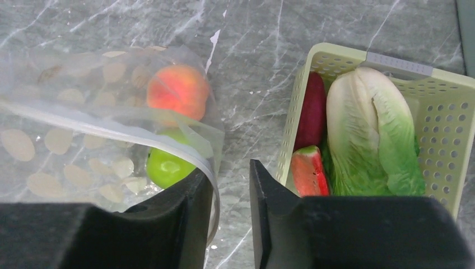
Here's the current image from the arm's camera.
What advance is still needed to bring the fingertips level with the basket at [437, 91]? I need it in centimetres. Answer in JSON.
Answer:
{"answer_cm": 15.8}
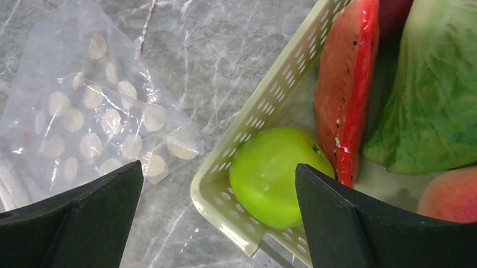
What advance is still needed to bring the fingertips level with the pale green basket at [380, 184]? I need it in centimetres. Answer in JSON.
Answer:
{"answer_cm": 3.9}
